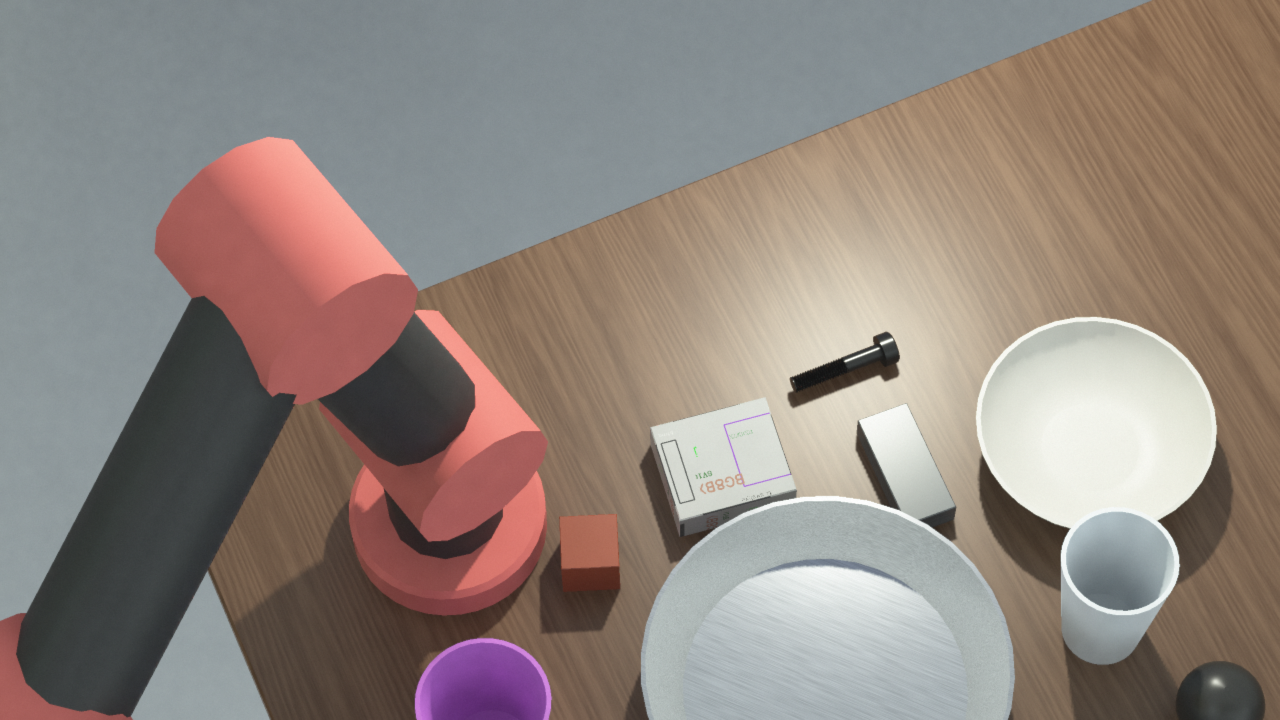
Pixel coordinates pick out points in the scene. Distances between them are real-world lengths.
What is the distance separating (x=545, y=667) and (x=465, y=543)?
0.099 meters

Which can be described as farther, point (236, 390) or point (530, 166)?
point (530, 166)

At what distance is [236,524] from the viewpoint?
2188 millimetres

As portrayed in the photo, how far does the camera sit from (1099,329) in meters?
2.205

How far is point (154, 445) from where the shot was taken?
1738 mm

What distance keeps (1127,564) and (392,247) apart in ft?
4.517

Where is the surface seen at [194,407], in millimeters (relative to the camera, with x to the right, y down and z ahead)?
(-238, 25, 1736)

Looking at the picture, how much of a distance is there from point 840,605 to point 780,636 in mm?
46

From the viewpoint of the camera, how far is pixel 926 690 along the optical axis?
6.960 feet

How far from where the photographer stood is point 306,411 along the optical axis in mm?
2226

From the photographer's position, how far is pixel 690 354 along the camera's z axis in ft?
7.353

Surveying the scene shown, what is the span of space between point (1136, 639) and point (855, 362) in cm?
27.7

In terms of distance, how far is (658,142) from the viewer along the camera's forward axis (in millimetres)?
3391

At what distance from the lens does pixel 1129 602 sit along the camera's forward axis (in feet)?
7.026

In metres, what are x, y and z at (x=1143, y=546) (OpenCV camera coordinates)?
(0.322, 0.119, 2.083)

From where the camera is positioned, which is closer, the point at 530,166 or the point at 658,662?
the point at 658,662

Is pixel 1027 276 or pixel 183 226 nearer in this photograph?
pixel 183 226
